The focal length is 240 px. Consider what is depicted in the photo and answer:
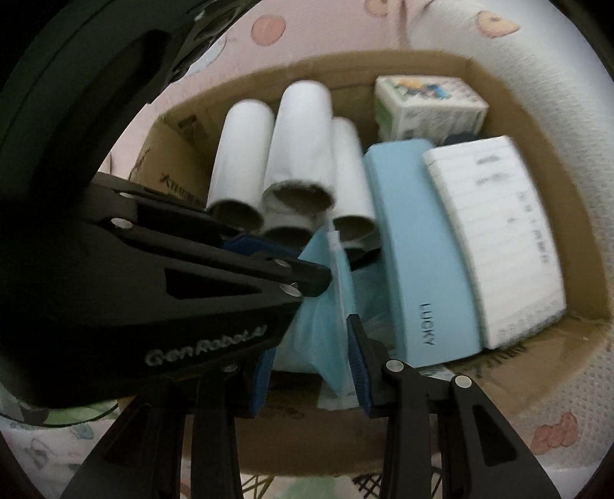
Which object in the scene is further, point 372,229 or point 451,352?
point 372,229

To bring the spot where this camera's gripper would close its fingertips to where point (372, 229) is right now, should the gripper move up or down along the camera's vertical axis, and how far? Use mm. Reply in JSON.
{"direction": "up", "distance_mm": 58}

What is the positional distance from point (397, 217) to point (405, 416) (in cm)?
13.4

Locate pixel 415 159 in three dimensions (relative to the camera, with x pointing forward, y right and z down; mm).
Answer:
(171, 90, -82)

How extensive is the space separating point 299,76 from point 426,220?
180mm

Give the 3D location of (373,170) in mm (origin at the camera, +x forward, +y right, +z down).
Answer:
(179, 53, -71)

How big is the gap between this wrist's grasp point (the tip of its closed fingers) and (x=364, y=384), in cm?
6.0

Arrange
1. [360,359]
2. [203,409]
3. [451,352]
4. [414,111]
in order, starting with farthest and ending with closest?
[414,111], [451,352], [360,359], [203,409]

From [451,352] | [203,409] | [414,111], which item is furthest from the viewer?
[414,111]

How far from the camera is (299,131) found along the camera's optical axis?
0.153 meters

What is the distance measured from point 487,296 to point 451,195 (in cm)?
7.3

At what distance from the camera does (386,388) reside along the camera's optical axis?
69mm

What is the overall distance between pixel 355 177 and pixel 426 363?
0.143 meters

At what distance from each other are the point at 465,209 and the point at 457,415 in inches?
5.21

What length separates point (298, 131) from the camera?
0.502ft

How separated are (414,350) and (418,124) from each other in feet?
0.626

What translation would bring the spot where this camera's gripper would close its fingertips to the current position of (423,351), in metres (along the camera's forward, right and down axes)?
(-0.006, 0.069, 0.020)

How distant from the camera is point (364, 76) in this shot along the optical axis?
183mm

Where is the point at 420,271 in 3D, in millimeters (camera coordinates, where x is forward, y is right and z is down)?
(141, 73, 9)

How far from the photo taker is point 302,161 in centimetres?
14.3

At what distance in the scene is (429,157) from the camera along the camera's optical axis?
15.3 centimetres

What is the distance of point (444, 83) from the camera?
16.5cm

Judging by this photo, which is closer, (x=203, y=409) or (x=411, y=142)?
(x=203, y=409)

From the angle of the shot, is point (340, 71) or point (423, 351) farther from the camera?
point (340, 71)

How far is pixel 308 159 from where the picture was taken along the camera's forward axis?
0.472ft

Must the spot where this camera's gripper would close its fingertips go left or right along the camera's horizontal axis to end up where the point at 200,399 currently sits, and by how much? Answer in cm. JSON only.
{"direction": "left", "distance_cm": 3.5}

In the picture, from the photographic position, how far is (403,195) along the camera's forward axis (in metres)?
0.163
